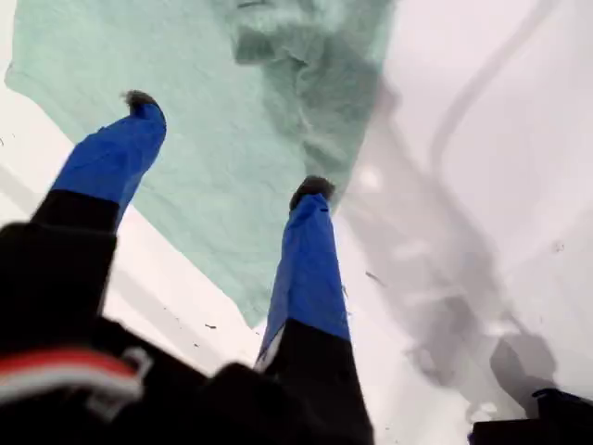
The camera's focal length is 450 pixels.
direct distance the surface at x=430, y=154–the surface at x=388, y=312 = 11 centimeters
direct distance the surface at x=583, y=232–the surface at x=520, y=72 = 8 centimeters
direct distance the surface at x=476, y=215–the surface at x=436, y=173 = 3 centimeters
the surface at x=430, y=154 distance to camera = 23 centimeters
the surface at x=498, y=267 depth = 24 centimeters
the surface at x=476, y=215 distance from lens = 24 centimeters
